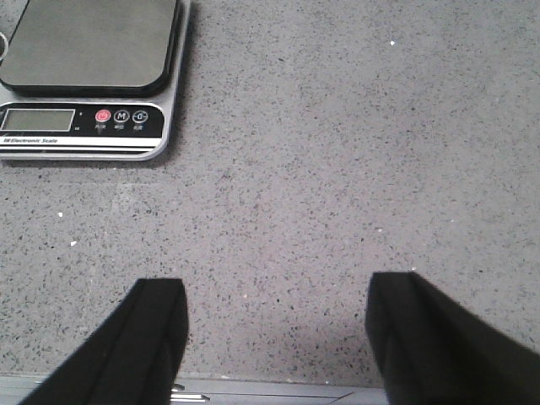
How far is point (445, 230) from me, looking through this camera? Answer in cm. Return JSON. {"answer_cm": 30.3}
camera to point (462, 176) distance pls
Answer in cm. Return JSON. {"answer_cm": 32.6}
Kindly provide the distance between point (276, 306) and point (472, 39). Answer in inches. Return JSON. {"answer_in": 12.5}
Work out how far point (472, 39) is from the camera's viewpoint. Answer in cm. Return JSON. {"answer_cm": 40.1}
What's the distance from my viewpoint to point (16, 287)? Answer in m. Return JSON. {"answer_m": 0.285}
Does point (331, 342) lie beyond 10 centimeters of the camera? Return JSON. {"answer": true}
